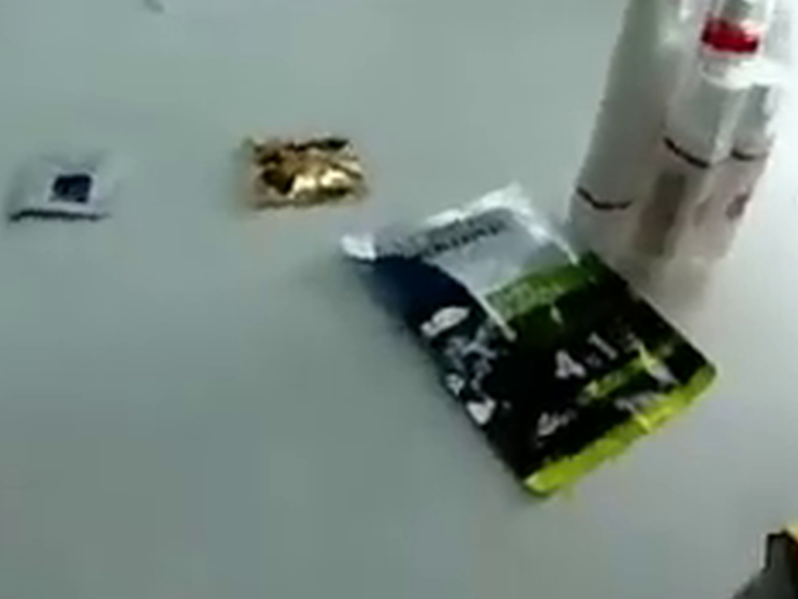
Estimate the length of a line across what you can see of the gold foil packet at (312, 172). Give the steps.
Real size ≈ 6.4 cm
Endpoints: (251, 172), (364, 172)
Size in pixels = 364 − 251 = 113 px
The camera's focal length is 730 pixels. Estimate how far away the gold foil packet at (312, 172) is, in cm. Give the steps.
Distance from the camera = focal length × real size ÷ size in pixels = 730 × 6.4 ÷ 113 = 41.3 cm
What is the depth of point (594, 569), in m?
0.23
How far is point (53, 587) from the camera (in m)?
0.21
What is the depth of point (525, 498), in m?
0.26
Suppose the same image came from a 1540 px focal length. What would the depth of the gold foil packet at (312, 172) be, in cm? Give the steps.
Distance from the camera = focal length × real size ÷ size in pixels = 1540 × 6.4 ÷ 113 = 87.2 cm
